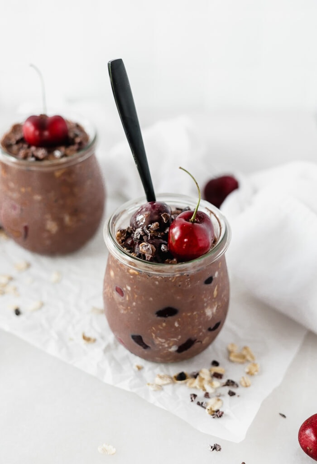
- nearer of point (x=6, y=200) and the red cherry @ (x=190, y=235): the red cherry @ (x=190, y=235)
- the black spoon @ (x=130, y=122) / the glass jar @ (x=165, y=291) distance: 3.8 inches
- the glass jar rim @ (x=165, y=267) depth: 16.8 inches
- depth reading for the black spoon: 17.3 inches
- depth at the glass jar @ (x=165, y=291): 17.3 inches
- viewer distance to point (x=256, y=386): 18.6 inches
- the cherry stem @ (x=199, y=196) depth from viewpoint: 17.0 inches
